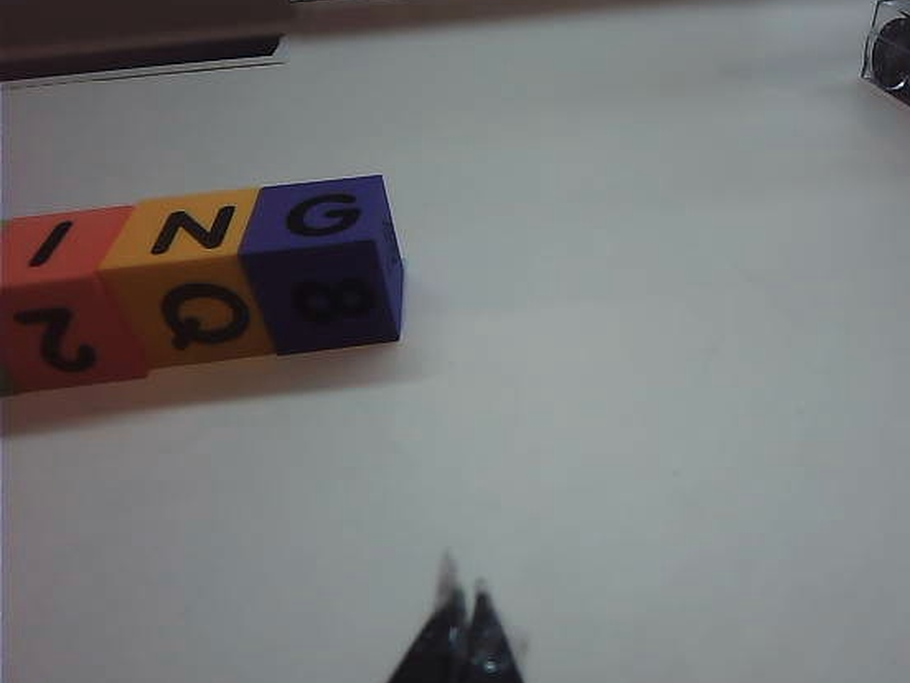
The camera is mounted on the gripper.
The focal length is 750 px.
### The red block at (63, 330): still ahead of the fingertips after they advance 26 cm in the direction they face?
No

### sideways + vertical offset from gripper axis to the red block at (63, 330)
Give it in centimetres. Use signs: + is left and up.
(18.1, -7.7)

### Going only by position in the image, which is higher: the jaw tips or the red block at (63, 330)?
The red block at (63, 330)

